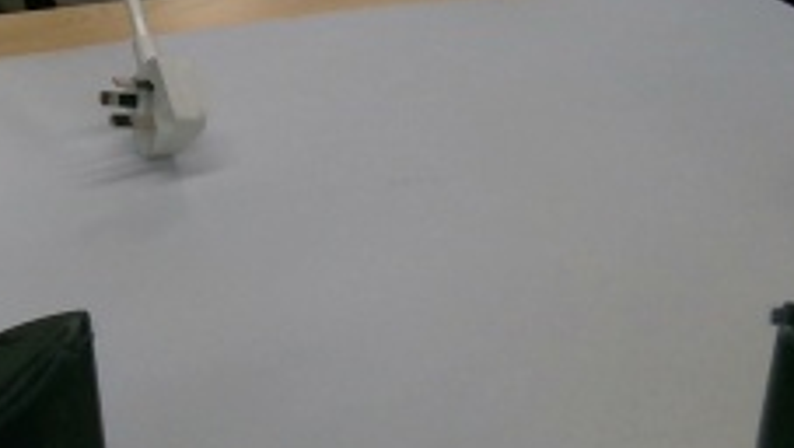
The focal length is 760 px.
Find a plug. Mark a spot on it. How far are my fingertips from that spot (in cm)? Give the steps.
Where the fingertips would meet: at (415, 348), depth ~ 11.4 cm
Plug: at (155, 99), depth ~ 32.9 cm
Forward = object depth - fingertip depth = 32.9 - 11.4 = 21.5 cm
Right of the fingertips ~ -9.4 cm
Down from the fingertips ~ -9.3 cm
Total distance = sqrt(forward**2 + right**2 + down**2) = sqrt(21.5**2 + (-9.4)**2 + (-9.3)**2) = 25.2 cm
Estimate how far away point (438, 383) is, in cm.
27.3
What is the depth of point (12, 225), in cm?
30.7
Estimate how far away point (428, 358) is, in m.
0.281
